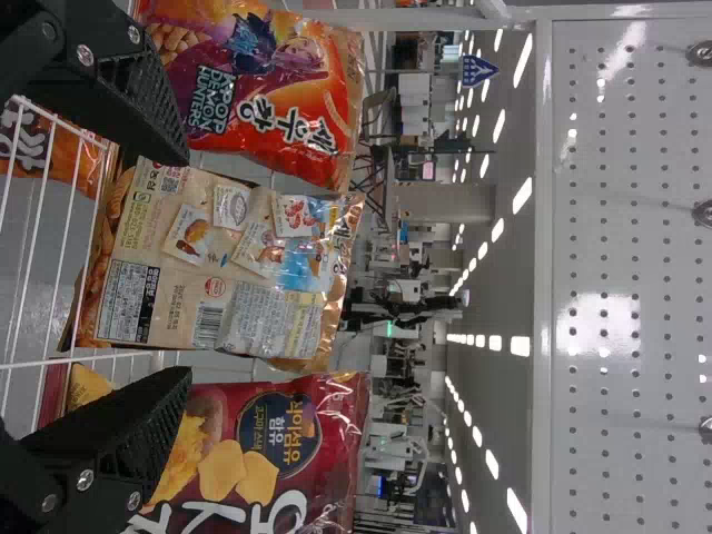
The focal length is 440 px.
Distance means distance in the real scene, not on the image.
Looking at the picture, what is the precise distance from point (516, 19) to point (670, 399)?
14.11 inches

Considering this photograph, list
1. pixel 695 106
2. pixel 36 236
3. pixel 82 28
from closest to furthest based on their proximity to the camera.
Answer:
1. pixel 82 28
2. pixel 36 236
3. pixel 695 106

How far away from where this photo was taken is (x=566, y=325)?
14.40 inches

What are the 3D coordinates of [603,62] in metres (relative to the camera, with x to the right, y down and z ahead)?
(0.218, -0.182, 0.390)

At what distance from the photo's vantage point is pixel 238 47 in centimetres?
36.7

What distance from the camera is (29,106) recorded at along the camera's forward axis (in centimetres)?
26.9

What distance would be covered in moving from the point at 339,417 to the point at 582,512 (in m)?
0.206

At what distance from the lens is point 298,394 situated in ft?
1.196

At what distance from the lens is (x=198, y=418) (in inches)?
12.76

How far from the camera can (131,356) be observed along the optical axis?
0.385 m

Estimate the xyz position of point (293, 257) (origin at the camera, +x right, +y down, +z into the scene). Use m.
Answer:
(-0.055, -0.006, 0.356)

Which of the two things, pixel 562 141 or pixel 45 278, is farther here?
pixel 562 141

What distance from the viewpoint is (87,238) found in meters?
0.328

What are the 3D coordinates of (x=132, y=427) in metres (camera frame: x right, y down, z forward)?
(-0.055, 0.040, 0.105)

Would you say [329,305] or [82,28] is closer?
[82,28]

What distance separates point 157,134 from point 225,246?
20.7cm

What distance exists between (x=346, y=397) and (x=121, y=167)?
10.29 inches

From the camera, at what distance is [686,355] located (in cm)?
34.8

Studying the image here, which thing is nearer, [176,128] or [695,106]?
[176,128]

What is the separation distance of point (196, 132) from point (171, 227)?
3.52 inches

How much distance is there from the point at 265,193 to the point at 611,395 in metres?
0.327

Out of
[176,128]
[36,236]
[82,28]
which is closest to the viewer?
[82,28]

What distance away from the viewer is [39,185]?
0.940ft
